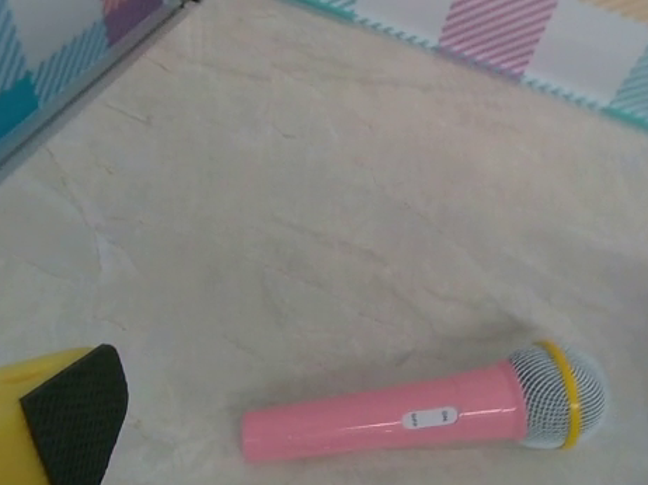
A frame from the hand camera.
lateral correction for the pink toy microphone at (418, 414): right
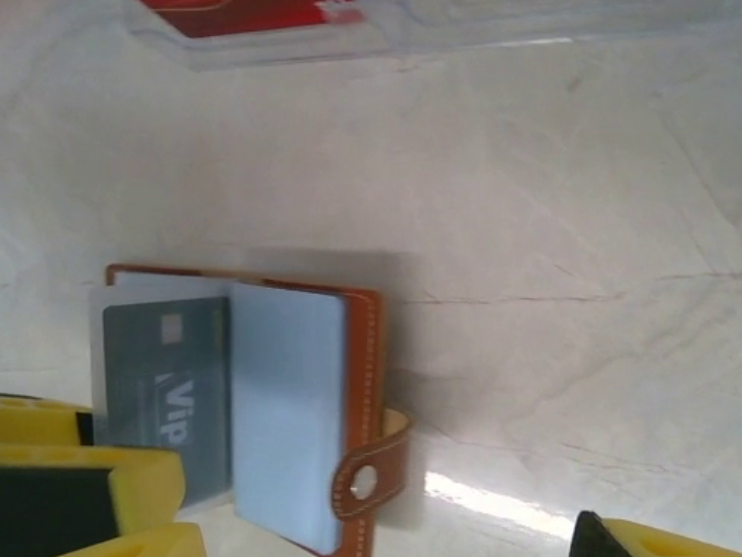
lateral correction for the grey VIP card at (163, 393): left
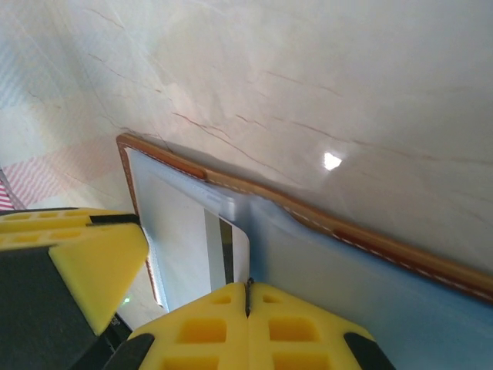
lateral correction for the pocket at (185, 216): left
